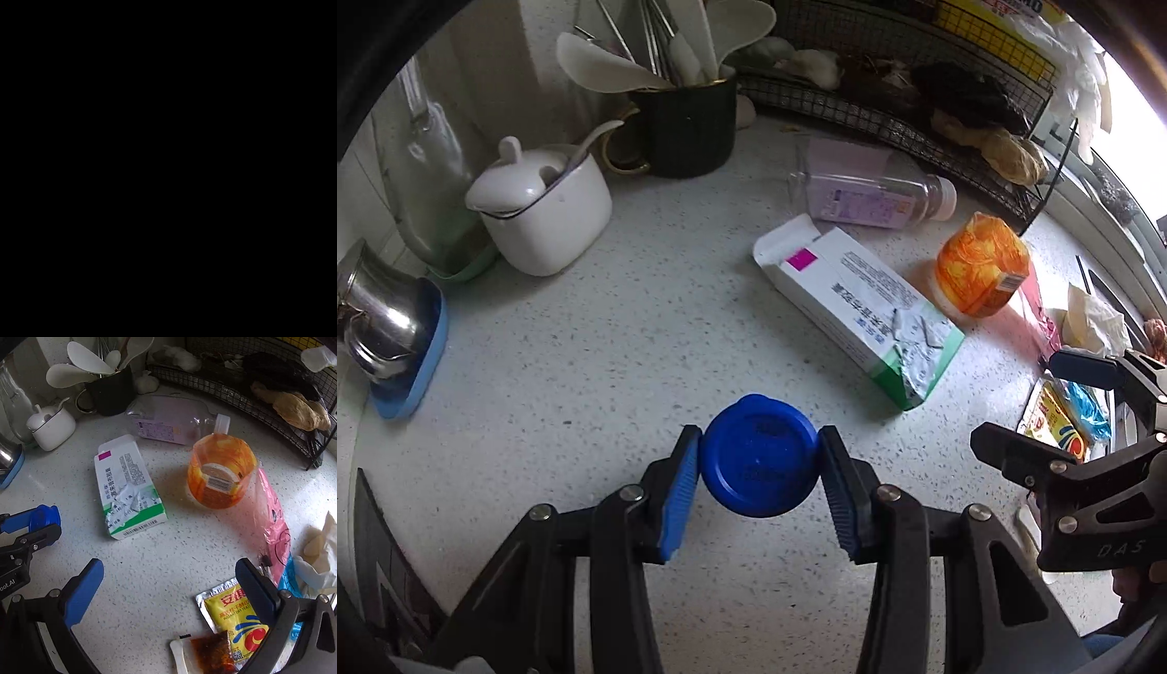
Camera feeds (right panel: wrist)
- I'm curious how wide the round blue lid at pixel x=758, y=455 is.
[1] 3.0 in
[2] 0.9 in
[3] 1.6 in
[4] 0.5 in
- [3] 1.6 in
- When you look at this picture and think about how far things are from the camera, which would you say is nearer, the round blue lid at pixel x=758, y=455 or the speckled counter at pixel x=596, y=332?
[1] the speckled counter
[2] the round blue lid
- [2] the round blue lid
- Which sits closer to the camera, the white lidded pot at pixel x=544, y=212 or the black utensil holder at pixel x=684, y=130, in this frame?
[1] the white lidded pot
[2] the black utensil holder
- [1] the white lidded pot
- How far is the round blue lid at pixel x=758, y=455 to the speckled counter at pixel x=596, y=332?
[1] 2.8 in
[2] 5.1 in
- [2] 5.1 in
